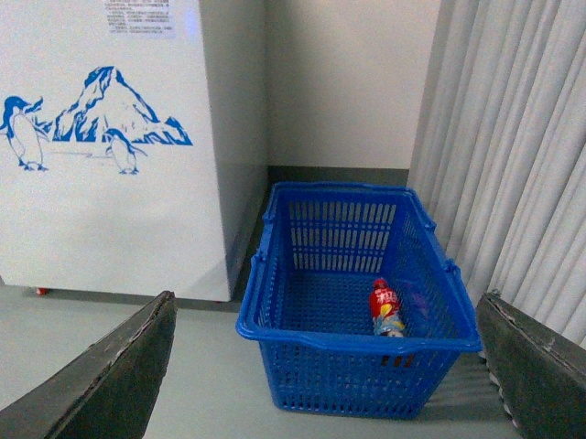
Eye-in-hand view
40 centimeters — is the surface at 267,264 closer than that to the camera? no
